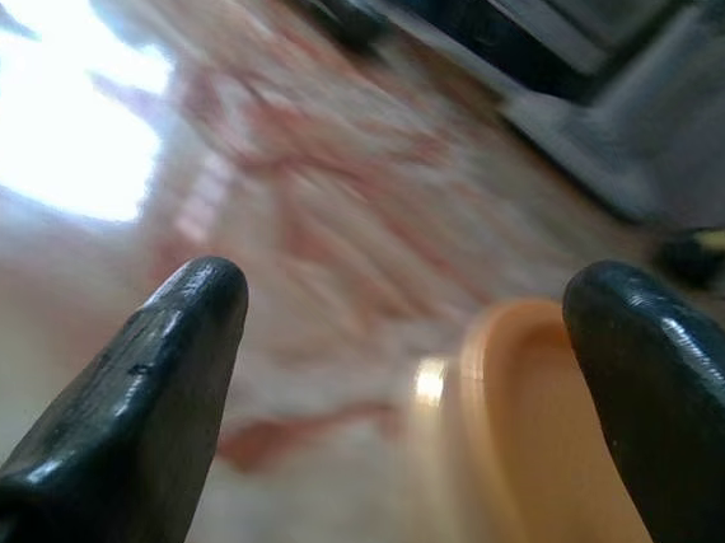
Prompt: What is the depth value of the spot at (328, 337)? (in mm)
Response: around 188 mm

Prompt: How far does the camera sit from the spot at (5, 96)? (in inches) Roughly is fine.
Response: around 7 in

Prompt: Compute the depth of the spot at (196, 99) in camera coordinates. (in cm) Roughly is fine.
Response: around 26 cm

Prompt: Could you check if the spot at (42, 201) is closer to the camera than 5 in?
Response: no

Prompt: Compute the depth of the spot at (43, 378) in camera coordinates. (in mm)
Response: around 120 mm

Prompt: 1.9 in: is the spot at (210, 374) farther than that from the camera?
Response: yes

